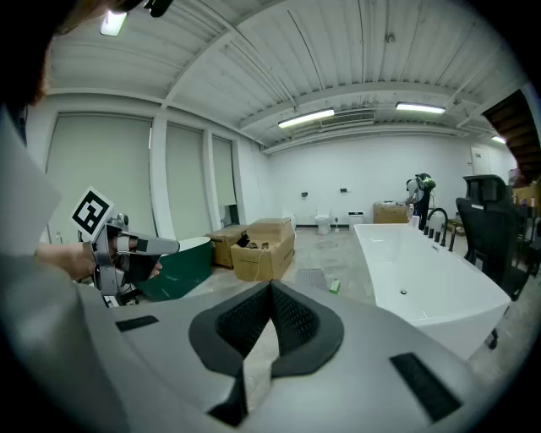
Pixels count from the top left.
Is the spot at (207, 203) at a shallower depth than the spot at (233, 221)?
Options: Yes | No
Yes
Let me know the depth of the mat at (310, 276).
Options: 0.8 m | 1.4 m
1.4 m
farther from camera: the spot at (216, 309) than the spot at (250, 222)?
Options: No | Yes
No
